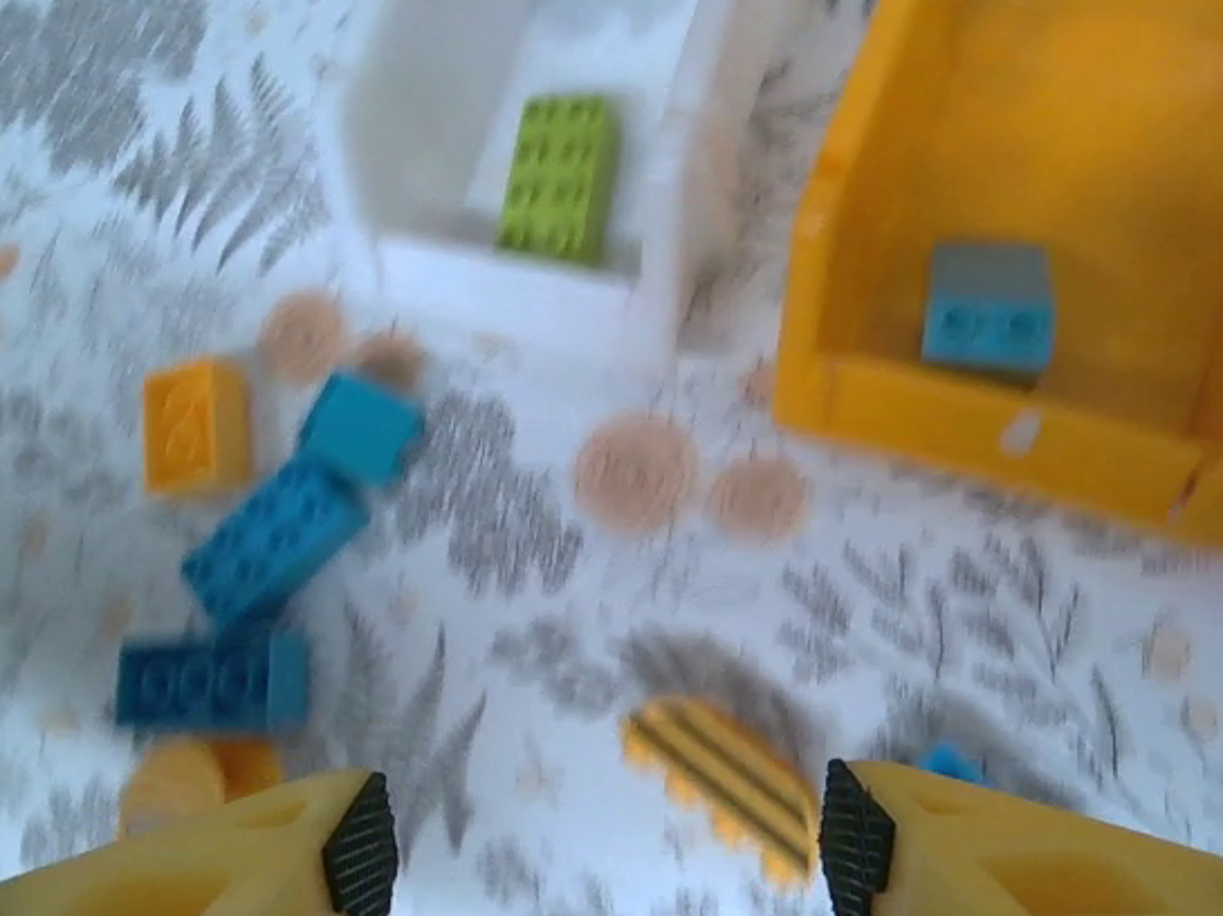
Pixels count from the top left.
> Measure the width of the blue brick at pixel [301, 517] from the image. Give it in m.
0.034 m
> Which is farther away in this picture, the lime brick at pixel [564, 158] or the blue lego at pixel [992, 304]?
the lime brick
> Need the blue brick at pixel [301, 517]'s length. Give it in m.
0.064 m
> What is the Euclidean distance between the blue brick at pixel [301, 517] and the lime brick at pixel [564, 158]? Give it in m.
0.152 m
